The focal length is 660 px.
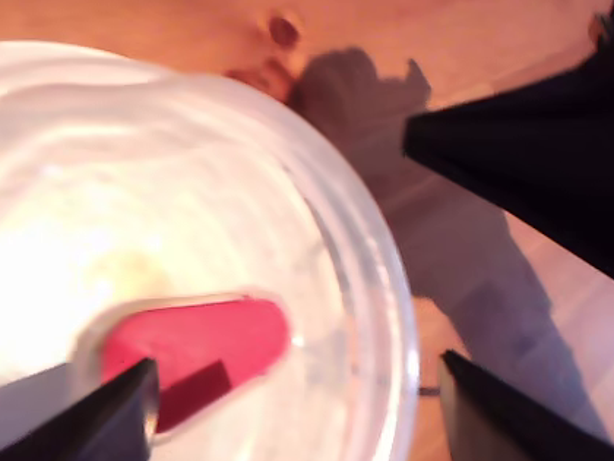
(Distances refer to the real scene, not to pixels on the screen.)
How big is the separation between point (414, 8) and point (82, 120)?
0.213 metres

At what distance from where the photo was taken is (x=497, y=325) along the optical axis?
13.89 inches

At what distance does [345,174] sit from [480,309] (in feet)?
0.518

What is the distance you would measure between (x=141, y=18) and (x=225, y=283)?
10.6 cm

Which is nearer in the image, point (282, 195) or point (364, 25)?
point (282, 195)

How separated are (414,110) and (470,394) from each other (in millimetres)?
242

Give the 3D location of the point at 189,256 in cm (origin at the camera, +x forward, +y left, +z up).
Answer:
(21.6, 3.9, -0.9)

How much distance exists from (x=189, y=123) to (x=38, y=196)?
5.1 centimetres

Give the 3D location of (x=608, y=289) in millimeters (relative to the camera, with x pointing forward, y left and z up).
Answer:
(429, -191, -37)

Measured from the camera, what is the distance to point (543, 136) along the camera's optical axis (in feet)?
0.683

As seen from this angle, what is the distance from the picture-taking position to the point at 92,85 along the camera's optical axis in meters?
0.196

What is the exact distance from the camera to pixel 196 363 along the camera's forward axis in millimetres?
160

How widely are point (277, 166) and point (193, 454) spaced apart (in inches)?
3.83

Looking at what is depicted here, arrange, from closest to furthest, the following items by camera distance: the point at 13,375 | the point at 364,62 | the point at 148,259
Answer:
the point at 13,375 < the point at 148,259 < the point at 364,62

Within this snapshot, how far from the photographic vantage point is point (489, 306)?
35.1cm

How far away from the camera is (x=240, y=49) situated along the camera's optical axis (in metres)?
0.273

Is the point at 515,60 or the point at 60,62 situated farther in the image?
the point at 515,60

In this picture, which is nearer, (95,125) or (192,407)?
(192,407)

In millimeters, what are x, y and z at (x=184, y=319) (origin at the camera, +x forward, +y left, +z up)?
(163, 30, -22)

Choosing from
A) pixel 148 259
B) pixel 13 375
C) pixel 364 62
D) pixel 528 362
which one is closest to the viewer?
pixel 13 375

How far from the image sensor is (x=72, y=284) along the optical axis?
0.642ft

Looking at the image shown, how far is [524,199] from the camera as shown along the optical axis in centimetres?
22.0

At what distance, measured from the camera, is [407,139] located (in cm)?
22.3
